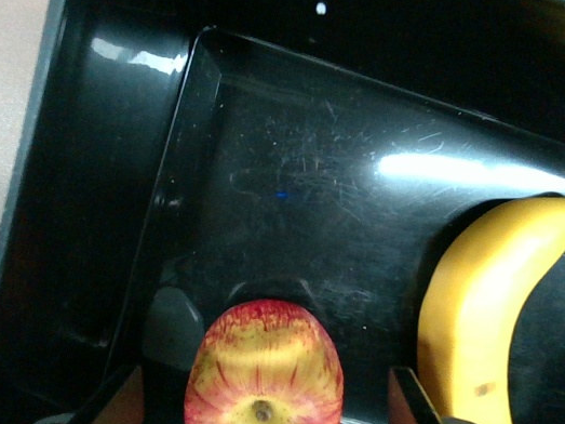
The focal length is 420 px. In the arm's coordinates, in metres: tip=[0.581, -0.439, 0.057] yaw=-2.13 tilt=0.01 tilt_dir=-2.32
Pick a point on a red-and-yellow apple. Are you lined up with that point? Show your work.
Red-and-yellow apple: pixel (264, 392)
Where the gripper would land: (265, 390)
Offset right in the picture ≈ 0.000 m
Offset up in the picture ≈ 0.002 m
Picture right, in the arm's axes = (cos(yaw), sin(yaw)) = (cos(-2.13), sin(-2.13)) = (-0.531, -0.848)
Picture up, in the arm's axes = (-sin(yaw), cos(yaw)) = (0.848, -0.531)
Move = offset right × picture right + offset up × picture up = 0.000 × (-0.531, -0.848) + 0.002 × (0.848, -0.531) = (0.002, -0.001) m
New position = tip + move = (0.581, -0.439) + (0.002, -0.001) = (0.583, -0.440) m
Length of the move = √(0.002² + (-0.001)²) = 0.002 m
Lined up (within 0.02 m)? 0.002 < 0.02, so yes
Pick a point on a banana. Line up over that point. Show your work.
Banana: pixel (484, 314)
Where the gripper would land: (265, 390)
Offset right in the picture ≈ 0.097 m
Offset up in the picture ≈ 0.022 m
Picture right, in the arm's axes = (cos(yaw), sin(yaw)) = (cos(-2.13), sin(-2.13)) = (-0.531, -0.848)
Picture up, in the arm's axes = (-sin(yaw), cos(yaw)) = (0.848, -0.531)
Move = offset right × picture right + offset up × picture up = 0.097 × (-0.531, -0.848) + 0.022 × (0.848, -0.531) = (-0.033, -0.094) m
New position = tip + move = (0.581, -0.439) + (-0.033, -0.094) = (0.548, -0.533) m
Length of the move = √((-0.033)² + (-0.094)²) = 0.100 m
Already lined up (within 0.02 m)? 0.100 ≥ 0.02, so no
